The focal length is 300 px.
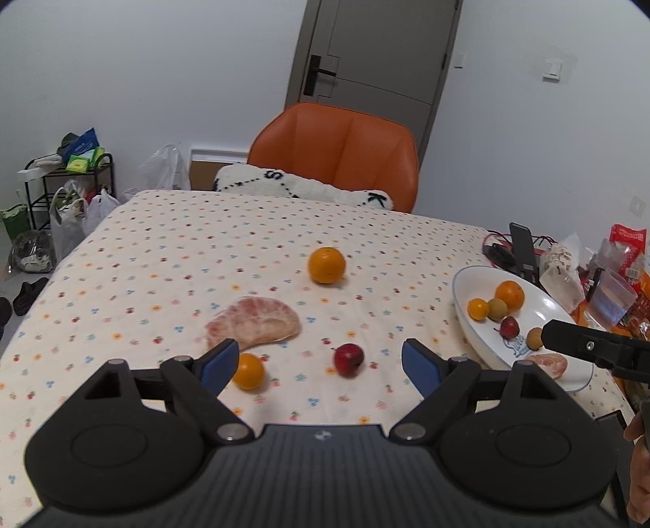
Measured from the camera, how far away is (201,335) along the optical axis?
0.230m

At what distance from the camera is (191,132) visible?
4.743 feet

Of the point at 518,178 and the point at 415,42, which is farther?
the point at 415,42

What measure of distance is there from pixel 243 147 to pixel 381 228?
4.450 feet

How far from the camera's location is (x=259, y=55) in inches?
49.90

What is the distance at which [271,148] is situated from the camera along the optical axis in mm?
783

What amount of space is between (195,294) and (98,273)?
0.119m

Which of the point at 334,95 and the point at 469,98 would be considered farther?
the point at 334,95

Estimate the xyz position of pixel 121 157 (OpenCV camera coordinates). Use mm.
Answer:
(-1195, -679, 1413)

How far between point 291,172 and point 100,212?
0.978 m

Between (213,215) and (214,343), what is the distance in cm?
24.9

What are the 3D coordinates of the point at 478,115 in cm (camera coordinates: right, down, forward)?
(77.4, -77.7, 120.9)

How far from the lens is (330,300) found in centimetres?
30.2

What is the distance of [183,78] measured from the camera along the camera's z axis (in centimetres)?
125.3

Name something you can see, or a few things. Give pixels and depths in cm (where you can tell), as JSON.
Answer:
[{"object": "plate", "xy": [467, 312]}, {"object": "cup", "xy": [612, 296]}, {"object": "small orange fruit", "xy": [249, 371], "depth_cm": 19.2}, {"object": "orange chair", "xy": [337, 154], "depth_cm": 82.2}, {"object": "red fruit", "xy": [348, 358], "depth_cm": 22.0}]

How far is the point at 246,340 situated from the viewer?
0.227 metres

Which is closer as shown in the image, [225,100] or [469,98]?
[469,98]

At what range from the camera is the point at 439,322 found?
0.304 meters
